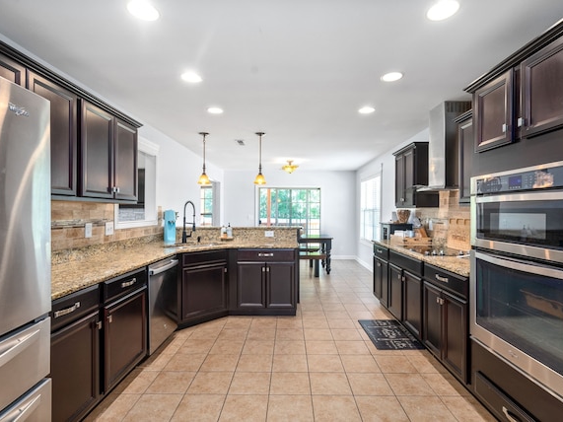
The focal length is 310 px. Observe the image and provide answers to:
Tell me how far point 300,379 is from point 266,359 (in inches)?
17.0

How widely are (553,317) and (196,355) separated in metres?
2.65

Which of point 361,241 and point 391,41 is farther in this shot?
point 361,241

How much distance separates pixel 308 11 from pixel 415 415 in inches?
102

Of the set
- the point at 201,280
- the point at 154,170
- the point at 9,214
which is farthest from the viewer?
the point at 154,170

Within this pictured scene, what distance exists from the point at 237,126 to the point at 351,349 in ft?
10.0

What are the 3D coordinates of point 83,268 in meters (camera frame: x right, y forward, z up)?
(-1.49, 2.38, -0.43)

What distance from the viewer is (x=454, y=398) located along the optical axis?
7.15 ft

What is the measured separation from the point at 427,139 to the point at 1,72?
4482 millimetres

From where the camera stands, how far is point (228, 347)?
3.03 m

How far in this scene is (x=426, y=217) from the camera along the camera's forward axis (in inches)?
172

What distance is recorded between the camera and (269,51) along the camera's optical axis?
2.23 metres

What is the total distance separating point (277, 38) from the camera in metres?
2.06

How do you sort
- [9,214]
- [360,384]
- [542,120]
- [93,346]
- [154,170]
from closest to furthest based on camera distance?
[9,214] → [542,120] → [93,346] → [360,384] → [154,170]

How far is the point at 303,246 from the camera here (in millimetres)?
6985

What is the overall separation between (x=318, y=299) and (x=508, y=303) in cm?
311

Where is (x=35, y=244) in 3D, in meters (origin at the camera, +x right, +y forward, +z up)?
(-1.10, 1.43, -0.15)

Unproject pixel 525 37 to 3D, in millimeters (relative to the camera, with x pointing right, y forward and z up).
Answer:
(1600, 1997, 1135)

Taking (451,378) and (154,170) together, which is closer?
(451,378)

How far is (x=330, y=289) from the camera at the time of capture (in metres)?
5.27

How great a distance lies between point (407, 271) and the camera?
3190 mm

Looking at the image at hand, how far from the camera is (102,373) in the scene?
209 centimetres

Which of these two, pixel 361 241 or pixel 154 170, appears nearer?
pixel 154 170
